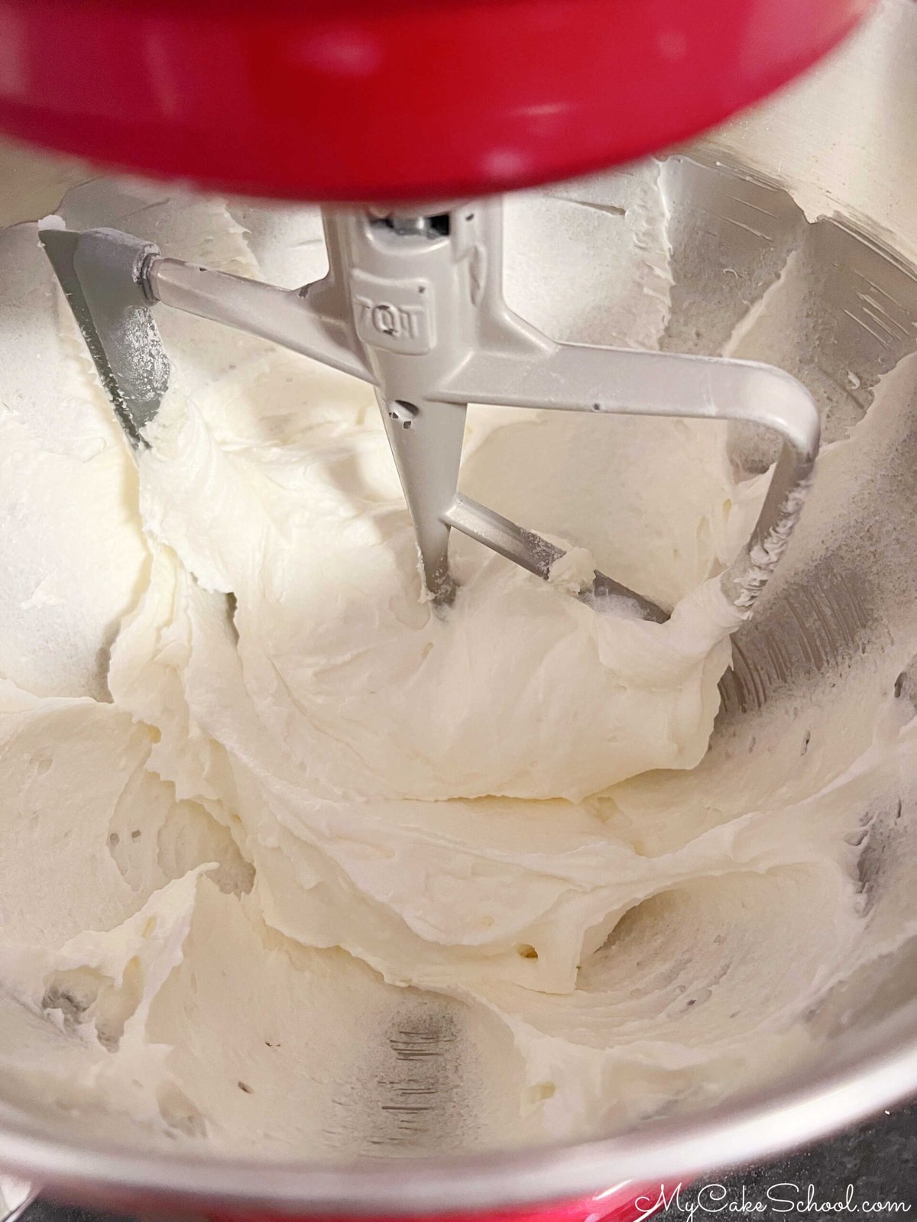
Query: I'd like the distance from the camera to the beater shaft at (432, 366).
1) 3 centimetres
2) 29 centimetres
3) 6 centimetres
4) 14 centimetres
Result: 2
